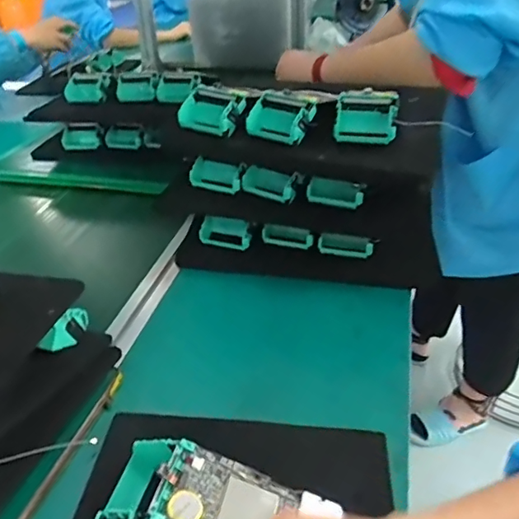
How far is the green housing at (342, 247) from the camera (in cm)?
68.4
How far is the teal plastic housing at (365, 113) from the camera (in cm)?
62.4
